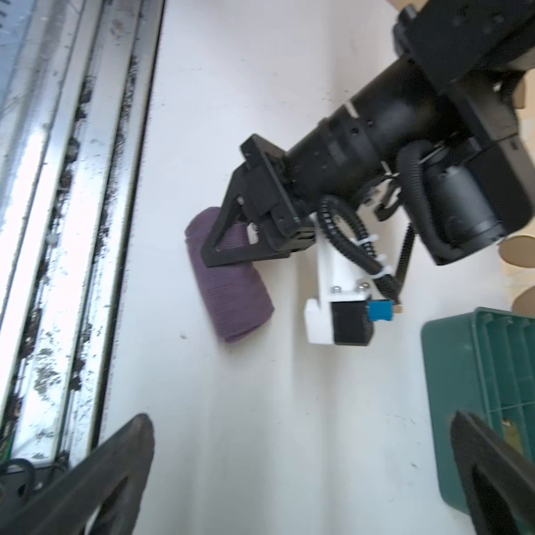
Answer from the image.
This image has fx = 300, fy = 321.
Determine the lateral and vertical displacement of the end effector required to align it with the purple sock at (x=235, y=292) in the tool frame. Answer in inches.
left by 2.1 inches and down by 1.8 inches

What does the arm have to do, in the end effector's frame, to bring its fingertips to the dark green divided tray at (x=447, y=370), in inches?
right by 7.5 inches, down by 8.1 inches and forward by 8.8 inches

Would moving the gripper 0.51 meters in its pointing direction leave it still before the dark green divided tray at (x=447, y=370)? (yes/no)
no

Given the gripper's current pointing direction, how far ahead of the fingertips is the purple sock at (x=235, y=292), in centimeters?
14.9 centimeters

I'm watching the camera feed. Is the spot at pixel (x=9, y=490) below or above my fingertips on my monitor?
below

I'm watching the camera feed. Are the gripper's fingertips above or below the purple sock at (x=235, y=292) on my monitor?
below

